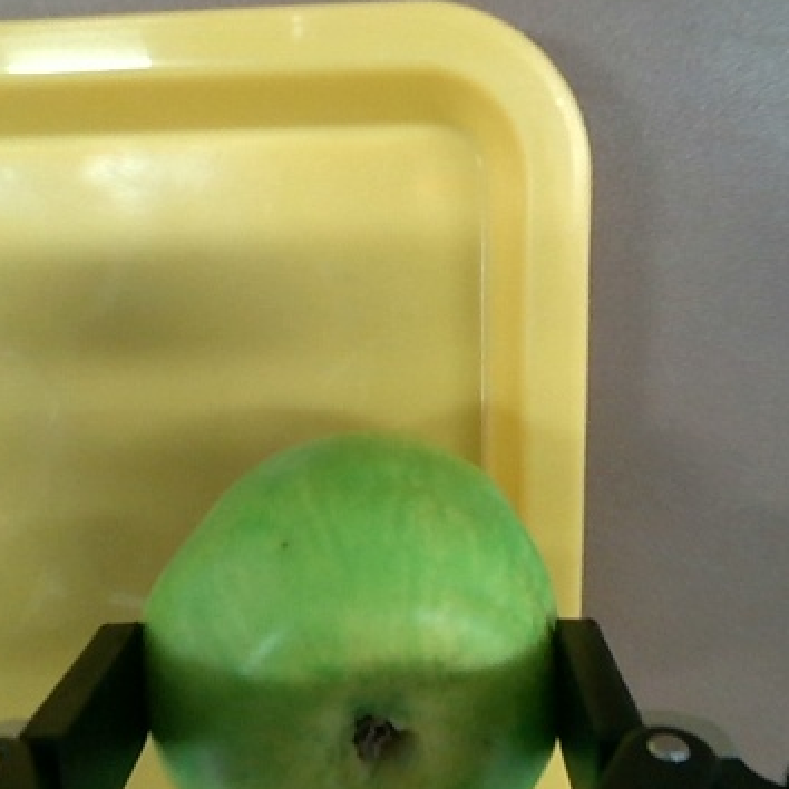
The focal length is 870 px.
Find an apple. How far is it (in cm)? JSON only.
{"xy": [348, 627], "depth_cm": 12.8}
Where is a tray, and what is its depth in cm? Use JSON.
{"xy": [36, 275], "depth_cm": 23.0}
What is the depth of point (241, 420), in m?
0.23
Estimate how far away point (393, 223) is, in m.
0.21
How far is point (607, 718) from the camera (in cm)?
11.9
